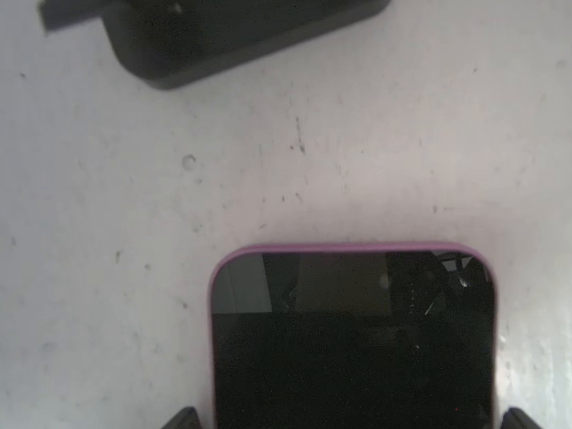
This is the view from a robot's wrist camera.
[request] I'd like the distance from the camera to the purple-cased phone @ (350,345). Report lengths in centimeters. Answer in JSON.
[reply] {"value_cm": 8.9}
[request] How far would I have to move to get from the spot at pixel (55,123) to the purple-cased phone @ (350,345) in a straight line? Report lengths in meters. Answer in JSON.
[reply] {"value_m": 0.094}
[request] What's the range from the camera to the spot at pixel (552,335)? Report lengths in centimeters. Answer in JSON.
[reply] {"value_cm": 8.6}
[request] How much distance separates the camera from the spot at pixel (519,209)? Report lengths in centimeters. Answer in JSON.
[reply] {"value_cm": 8.6}
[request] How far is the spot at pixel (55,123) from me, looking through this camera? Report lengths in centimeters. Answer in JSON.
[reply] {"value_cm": 10.3}
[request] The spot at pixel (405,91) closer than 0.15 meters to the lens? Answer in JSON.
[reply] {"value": true}
